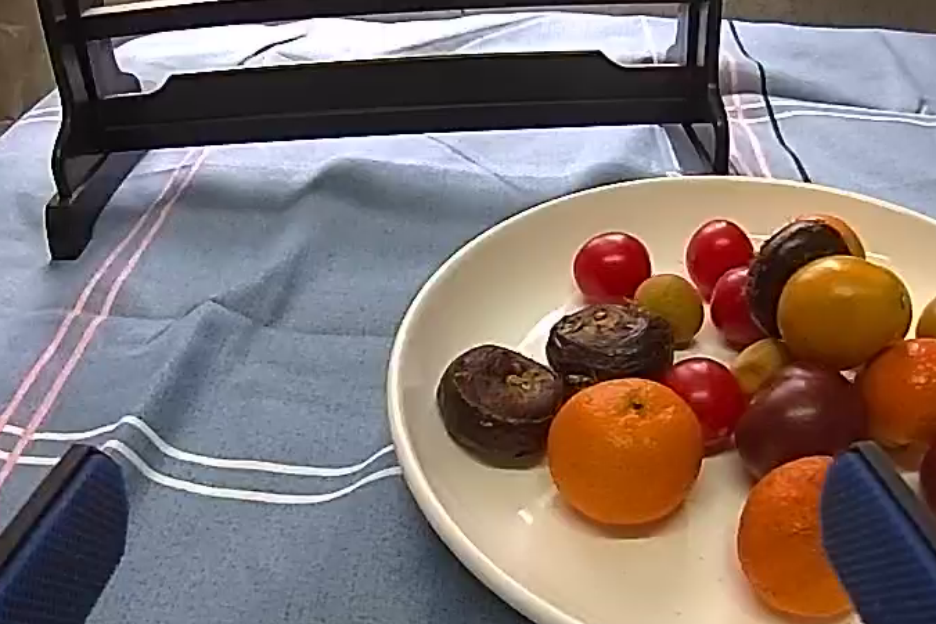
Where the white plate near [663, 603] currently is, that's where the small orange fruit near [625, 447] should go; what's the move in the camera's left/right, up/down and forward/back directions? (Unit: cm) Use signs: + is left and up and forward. (-1.1, -4.3, -1.3)
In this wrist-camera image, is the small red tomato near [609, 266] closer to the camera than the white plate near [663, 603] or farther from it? farther
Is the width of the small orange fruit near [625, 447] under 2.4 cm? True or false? false
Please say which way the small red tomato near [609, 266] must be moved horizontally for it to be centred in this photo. left
